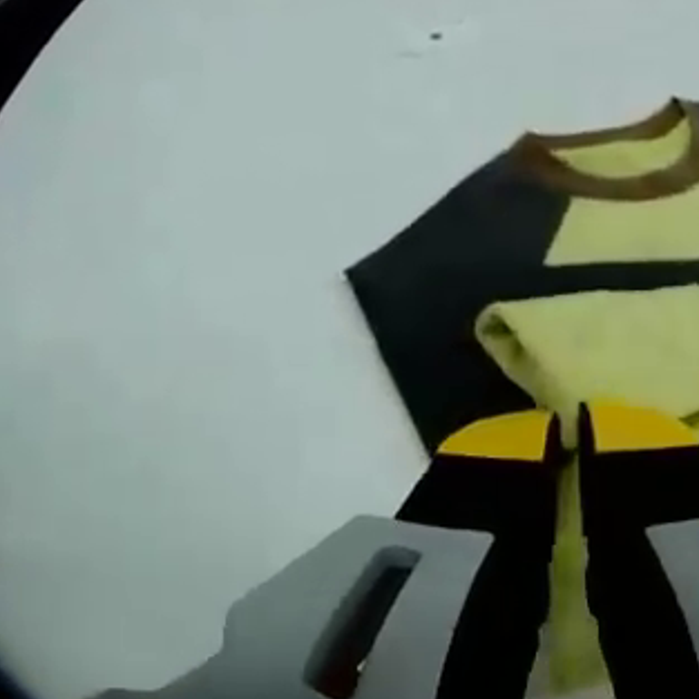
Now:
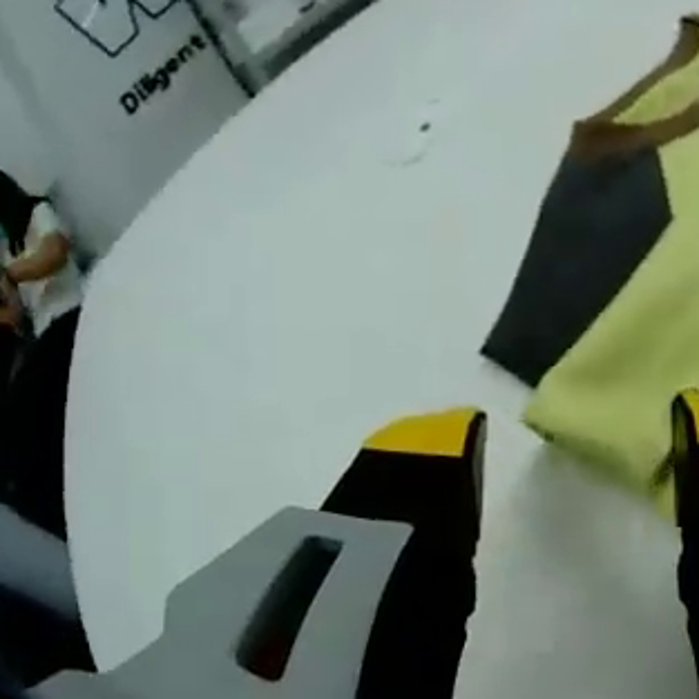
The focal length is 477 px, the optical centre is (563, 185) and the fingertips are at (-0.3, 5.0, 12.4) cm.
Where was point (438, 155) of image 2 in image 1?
[429, 69]
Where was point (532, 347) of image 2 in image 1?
[384, 292]
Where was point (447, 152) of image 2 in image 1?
[436, 73]
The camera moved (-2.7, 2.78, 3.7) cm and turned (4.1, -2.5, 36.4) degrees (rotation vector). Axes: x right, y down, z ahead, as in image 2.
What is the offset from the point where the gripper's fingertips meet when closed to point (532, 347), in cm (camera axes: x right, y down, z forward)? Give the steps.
Match in image 1: (384, 292)
Lens distortion: too large to triangulate
Estimated depth ≈ 16.2 cm
Right of the camera ≈ -1.1 cm
Down from the camera ≈ 5.7 cm
Offset = (right, down, depth) − fingertips = (-1.1, 5.7, 16.2) − (-0.3, 5.0, 12.4) = (-0.8, 0.7, 3.8) cm
Is that point where the fingertips would close? no
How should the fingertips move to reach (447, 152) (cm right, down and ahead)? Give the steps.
Match in image 1: (436, 73)
Lens distortion: small
Corrected for the turn = (436, 73) rotated by (-4.1, 2.5, -36.4) degrees = (427, 196)
Disparity in y = 196 − 152 = 44 px
Pixels from centre = 196 − 185 = 11 px
Depth = (focal length × move down − pixels from centre × move ahead) / disparity = (477 × 2.78 − 11 × 3.7) / 44 = (1326.06 − 40.7) / 44 = 1285.36 / 44 = 29.2 cm
Right of the camera ≈ -7.3 cm
Down from the camera ≈ -2.0 cm
Offset = (right, down, depth) − fingertips = (-7.3, -2.0, 29.2) − (-0.3, 5.0, 12.4) = (-7.0, -7.0, 16.8) cm
Is that point where the fingertips would close? no
